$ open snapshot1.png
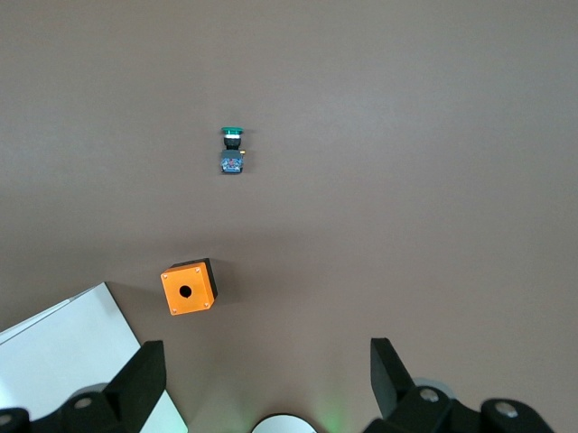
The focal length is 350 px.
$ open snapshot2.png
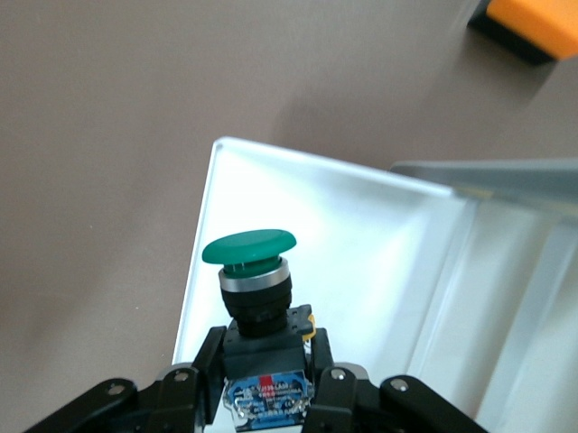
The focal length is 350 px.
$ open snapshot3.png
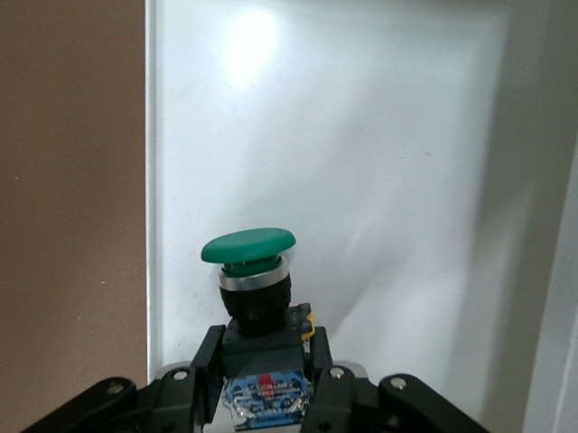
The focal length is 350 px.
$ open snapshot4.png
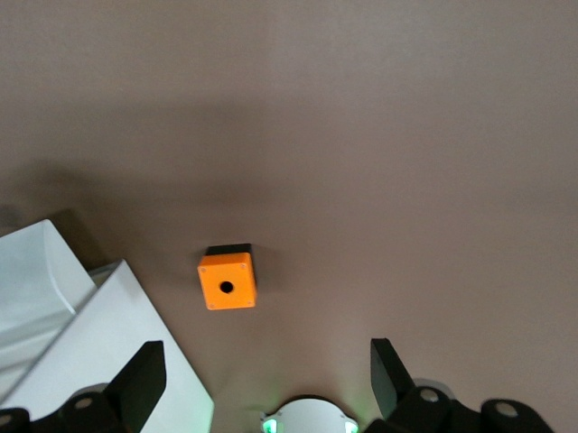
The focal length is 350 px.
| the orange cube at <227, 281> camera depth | 53 centimeters |
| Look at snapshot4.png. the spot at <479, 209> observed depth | 53 centimeters |
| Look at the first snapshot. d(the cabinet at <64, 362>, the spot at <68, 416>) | 49 centimeters |
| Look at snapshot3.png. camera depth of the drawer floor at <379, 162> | 19 centimeters |
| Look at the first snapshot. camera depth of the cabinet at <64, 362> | 49 centimeters |
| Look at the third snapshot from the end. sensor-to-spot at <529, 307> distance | 21 centimeters |
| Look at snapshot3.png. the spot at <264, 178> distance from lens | 20 centimeters |
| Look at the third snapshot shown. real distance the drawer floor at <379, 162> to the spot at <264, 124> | 7 centimeters |
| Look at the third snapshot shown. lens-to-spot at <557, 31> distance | 18 centimeters |
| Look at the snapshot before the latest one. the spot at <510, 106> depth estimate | 19 centimeters |
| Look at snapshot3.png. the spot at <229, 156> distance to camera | 19 centimeters |
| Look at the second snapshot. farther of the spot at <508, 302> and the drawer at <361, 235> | the drawer at <361, 235> |
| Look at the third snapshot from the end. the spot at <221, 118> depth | 32 centimeters |
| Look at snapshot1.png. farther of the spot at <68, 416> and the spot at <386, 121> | the spot at <386, 121> |
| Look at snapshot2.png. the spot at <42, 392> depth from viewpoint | 38 centimeters |
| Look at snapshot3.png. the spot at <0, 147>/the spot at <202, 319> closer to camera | the spot at <202, 319> |
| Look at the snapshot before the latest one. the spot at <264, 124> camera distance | 19 centimeters |
